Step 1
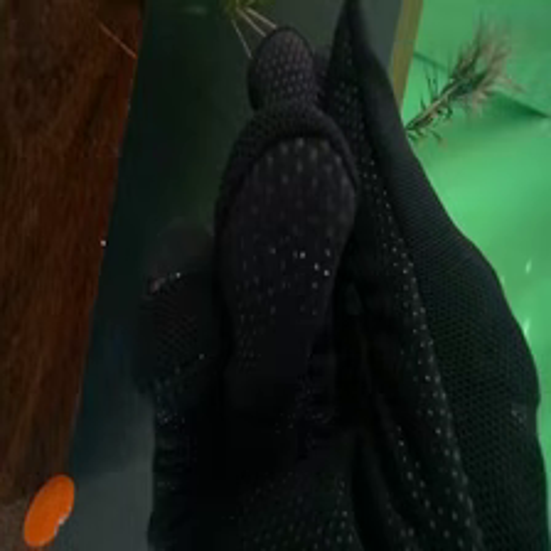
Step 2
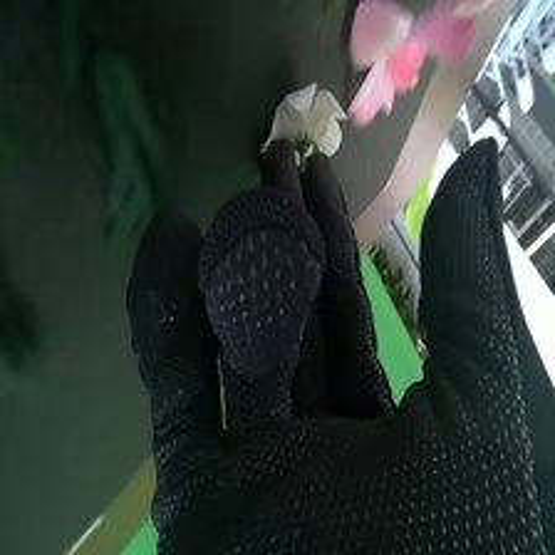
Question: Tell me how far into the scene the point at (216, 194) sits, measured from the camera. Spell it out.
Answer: one hundred forty-three millimetres

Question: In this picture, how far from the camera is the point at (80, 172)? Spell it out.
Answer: ninety-three millimetres

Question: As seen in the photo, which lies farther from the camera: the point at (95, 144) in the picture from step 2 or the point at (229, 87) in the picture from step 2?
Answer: the point at (229, 87) in the picture from step 2

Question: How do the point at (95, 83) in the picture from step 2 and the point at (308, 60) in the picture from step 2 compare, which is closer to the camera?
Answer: the point at (95, 83) in the picture from step 2

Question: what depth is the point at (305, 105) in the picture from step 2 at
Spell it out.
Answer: one hundred fifty-four millimetres

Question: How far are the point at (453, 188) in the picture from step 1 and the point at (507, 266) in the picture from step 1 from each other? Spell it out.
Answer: two hundred forty-four millimetres

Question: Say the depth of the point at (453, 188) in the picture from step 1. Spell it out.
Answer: one thousand ninety-eight millimetres

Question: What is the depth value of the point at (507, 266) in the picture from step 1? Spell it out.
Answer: one thousand five millimetres

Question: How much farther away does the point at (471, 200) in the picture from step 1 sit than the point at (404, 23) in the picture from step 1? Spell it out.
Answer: six hundred ninety-two millimetres

